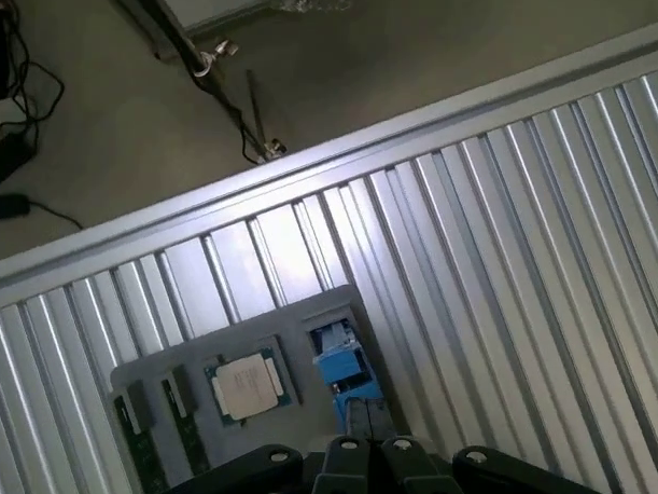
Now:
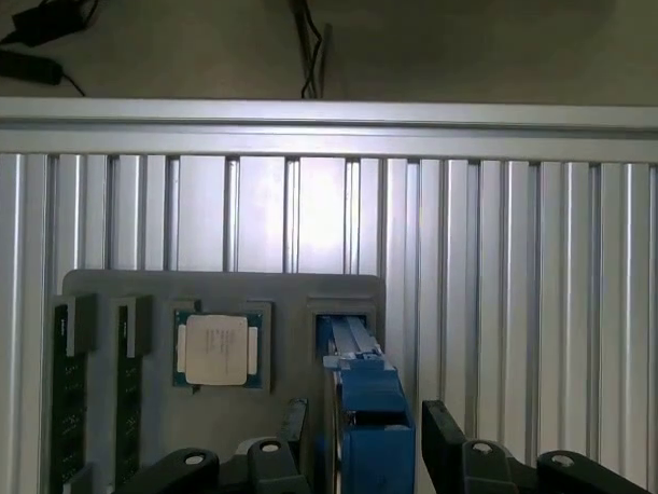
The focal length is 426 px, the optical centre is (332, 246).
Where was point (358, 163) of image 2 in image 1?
[302, 203]
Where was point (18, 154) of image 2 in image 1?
[40, 295]
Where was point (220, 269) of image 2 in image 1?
[227, 324]
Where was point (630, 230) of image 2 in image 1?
[528, 173]
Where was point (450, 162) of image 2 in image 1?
[371, 175]
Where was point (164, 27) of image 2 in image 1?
[104, 127]
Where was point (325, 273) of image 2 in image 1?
[309, 296]
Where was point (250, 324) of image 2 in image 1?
[265, 357]
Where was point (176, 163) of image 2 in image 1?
[163, 256]
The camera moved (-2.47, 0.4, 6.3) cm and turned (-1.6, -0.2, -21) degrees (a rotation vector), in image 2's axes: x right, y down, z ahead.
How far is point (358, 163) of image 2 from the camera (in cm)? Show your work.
Same point in image 1: (302, 203)
Lens distortion: small
With the camera's turn undone = (302, 203) rotated by (1.6, 0.2, 21) degrees = (323, 184)
Disparity in x = 323 - 358 = -35 px
Pixels from centre = 323 - 332 = -9 px
Depth = (focal length * move right - pixels from centre * move ahead) / disparity = (426 * (-2.47) - (-9) * 6.3) / (-35) = (-1052.22 - (-56.7)) / (-35) = -995.52 / (-35) = 28.4 cm
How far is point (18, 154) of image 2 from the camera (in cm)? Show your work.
Same point in image 1: (40, 295)
Lens distortion: small
With the camera's turn undone = (40, 295) rotated by (1.6, 0.2, 21) degrees = (46, 176)
Disparity in x = 46 - 18 = 28 px
Pixels from centre = 46 - 332 = -286 px
Depth = (focal length * move right - pixels from centre * move ahead) / disparity = (426 * (-2.47) - (-286) * 6.3) / 28 = (-1052.22 - (-1801.8)) / 28 = 749.58 / 28 = 26.8 cm
